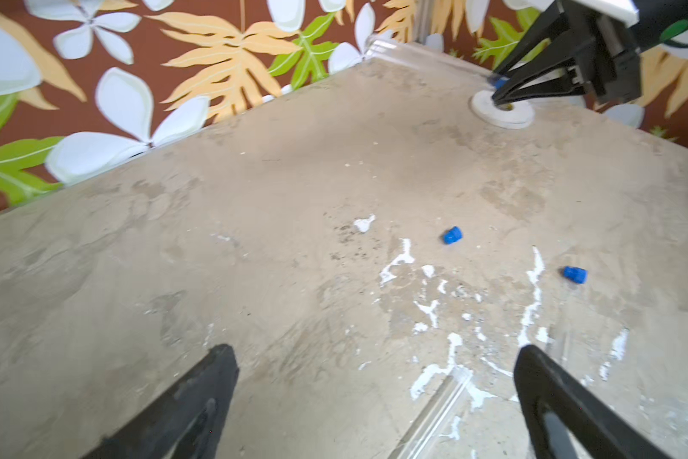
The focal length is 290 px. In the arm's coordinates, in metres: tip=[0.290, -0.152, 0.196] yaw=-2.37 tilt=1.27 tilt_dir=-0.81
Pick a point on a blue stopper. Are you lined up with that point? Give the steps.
Blue stopper: at (575, 273)
Going straight down, the gripper lands at: (368, 449)
Error right in the picture ≈ 0.235 m
Error up in the picture ≈ 0.145 m
Picture right, in the arm's axes = (cos(yaw), sin(yaw)) = (cos(-2.37), sin(-2.37)) = (-0.717, -0.697)
Picture up, in the arm's axes = (-sin(yaw), cos(yaw)) = (0.697, -0.717)
Move = error right · picture right + error up · picture up = 0.235 · (-0.717, -0.697) + 0.145 · (0.697, -0.717) = (-0.067, -0.268) m
Goal = tip + move = (0.290, -0.152) + (-0.067, -0.268) = (0.223, -0.420) m
Length of the move = √((-0.067)² + (-0.268)²) = 0.276 m
Lined up (within 0.02 m)? 0.276 ≥ 0.02, so no
